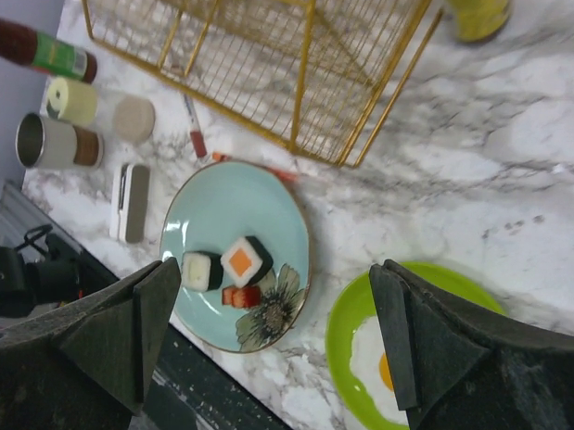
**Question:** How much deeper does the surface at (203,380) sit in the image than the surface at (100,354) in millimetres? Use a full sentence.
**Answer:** The extra depth of the surface at (203,380) over the surface at (100,354) is 333 millimeters.

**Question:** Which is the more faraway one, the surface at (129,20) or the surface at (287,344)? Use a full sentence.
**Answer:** Looking at the surface at (129,20) and the surface at (287,344), the one further back is the surface at (129,20).

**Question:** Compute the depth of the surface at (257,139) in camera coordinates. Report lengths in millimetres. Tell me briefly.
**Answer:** The depth of the surface at (257,139) is 388 millimeters.

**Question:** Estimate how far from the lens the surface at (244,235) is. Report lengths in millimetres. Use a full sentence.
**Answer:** Looking through the camera, the surface at (244,235) is about 364 millimeters away.

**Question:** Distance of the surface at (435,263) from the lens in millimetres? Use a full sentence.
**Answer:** The z-distance from the camera to the surface at (435,263) is 292 millimeters.

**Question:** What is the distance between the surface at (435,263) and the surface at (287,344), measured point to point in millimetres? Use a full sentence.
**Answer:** The real-world distance between the surface at (435,263) and the surface at (287,344) is approximately 165 millimeters.

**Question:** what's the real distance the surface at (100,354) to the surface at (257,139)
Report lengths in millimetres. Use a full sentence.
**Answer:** The distance of the surface at (100,354) from the surface at (257,139) is about 321 millimeters.

